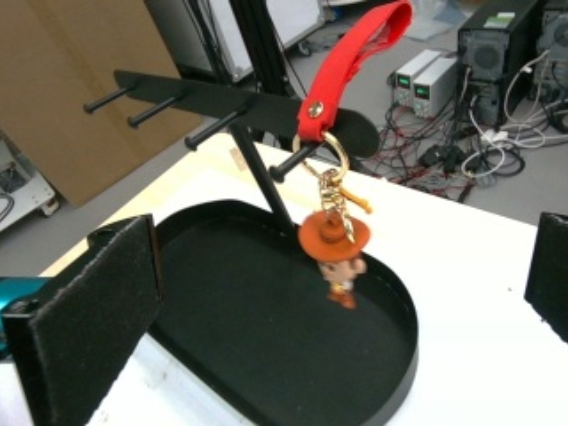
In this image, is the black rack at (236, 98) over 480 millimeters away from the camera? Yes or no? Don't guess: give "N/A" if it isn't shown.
No.
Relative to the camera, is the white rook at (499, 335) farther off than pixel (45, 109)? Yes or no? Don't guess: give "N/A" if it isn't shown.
N/A
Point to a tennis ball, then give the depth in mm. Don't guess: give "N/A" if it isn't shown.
N/A
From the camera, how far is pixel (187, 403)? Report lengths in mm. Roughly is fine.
302 millimeters.
